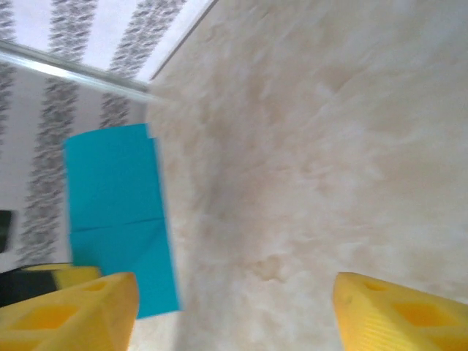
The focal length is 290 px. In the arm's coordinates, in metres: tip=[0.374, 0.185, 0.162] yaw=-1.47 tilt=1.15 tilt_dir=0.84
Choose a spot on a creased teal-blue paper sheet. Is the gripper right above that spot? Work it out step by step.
Creased teal-blue paper sheet: pixel (118, 219)
Spot straight below the gripper: (441, 275)
Gap right in the picture ≈ -0.222 m
Gap up in the picture ≈ 0.051 m
Picture right, in the arm's axes = (cos(yaw), sin(yaw)) = (cos(-1.47), sin(-1.47)) = (0.101, -0.995)
Picture up, in the arm's axes = (-sin(yaw), cos(yaw)) = (0.995, 0.101)
Move = gap right * picture right + gap up * picture up = -0.222 * (0.101, -0.995) + 0.051 * (0.995, 0.101) = (0.028, 0.226) m
Goal = tip + move = (0.374, 0.185) + (0.028, 0.226) = (0.402, 0.411) m
Distance to move = sqrt(0.028^2 + 0.226^2) = 0.228 m
Lined up (within 0.02 m)? 0.228 >= 0.02, so no
